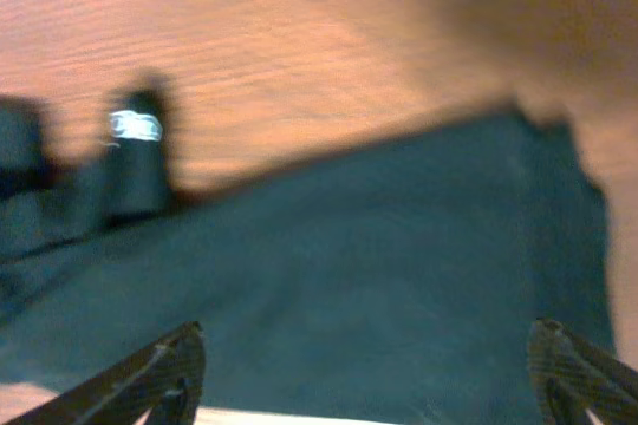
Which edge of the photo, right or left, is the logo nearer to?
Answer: Left
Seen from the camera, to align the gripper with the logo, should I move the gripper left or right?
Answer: Left
